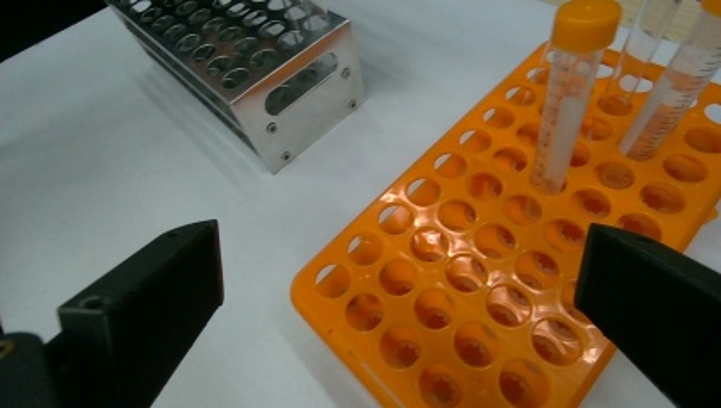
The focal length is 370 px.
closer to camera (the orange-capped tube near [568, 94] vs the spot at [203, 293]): the spot at [203, 293]
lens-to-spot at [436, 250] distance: 18.3 cm
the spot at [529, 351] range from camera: 15.0 cm
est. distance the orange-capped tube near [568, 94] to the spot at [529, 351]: 10.5 cm
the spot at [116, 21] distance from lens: 47.1 cm
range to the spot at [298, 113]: 26.9 cm
